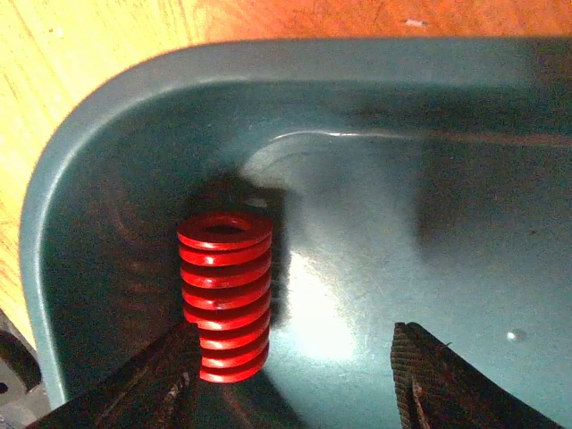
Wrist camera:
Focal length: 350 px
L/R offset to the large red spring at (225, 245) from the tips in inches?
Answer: 0.8 inches left.
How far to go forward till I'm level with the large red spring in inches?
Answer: 0.6 inches.
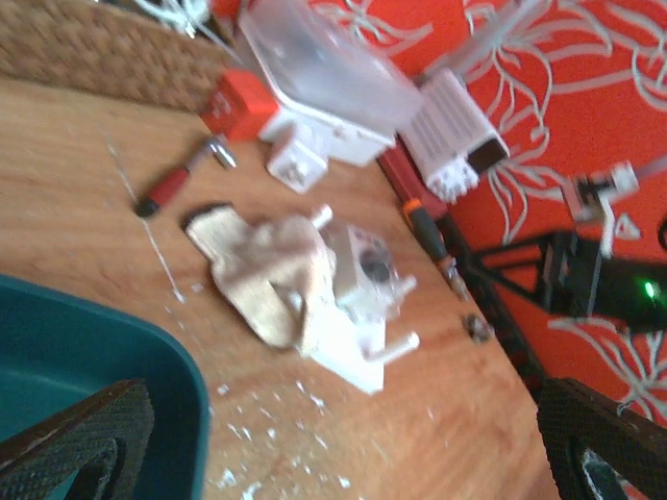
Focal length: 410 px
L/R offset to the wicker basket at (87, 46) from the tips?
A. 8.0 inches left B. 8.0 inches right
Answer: A
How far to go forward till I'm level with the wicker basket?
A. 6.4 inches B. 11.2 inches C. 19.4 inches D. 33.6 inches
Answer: B
